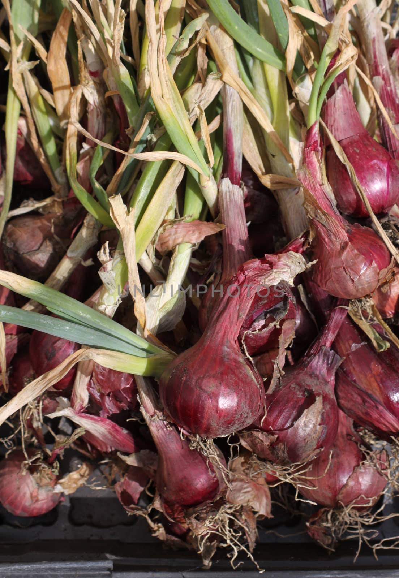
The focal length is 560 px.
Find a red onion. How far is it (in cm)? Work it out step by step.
Pixel: (220, 361)
Edge pixels: (191, 432), (270, 255)
Apparent size = √((270 - 191)² + (432 - 255)²) = 194 px
Physical size ≈ 11.7 cm
Depth = focal length · physical size / apparent size = 560 · 11.7 / 194 = 33.8 cm
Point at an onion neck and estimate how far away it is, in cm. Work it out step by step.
Pixel: (234, 229)
Edge pixels: (228, 178), (235, 274)
Apparent size = √((235 - 228)² + (274 - 178)²) = 96 px
Physical size ≈ 6.7 cm
Depth = focal length · physical size / apparent size = 560 · 6.7 / 96 = 39.1 cm
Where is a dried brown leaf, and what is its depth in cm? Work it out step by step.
Pixel: (130, 255)
Edge pixels: (117, 195), (145, 336)
Apparent size = √((145 - 117)² + (336 - 195)²) = 144 px
Physical size ≈ 9.4 cm
Depth = focal length · physical size / apparent size = 560 · 9.4 / 144 = 36.6 cm
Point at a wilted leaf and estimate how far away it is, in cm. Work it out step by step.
Pixel: (185, 233)
Edge pixels: (157, 240), (225, 225)
Apparent size = √((225 - 157)² + (240 - 225)²) = 70 px
Physical size ≈ 4.8 cm
Depth = focal length · physical size / apparent size = 560 · 4.8 / 70 = 38.4 cm
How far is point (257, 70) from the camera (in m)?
0.414
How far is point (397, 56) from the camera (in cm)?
44.9
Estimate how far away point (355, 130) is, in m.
0.400
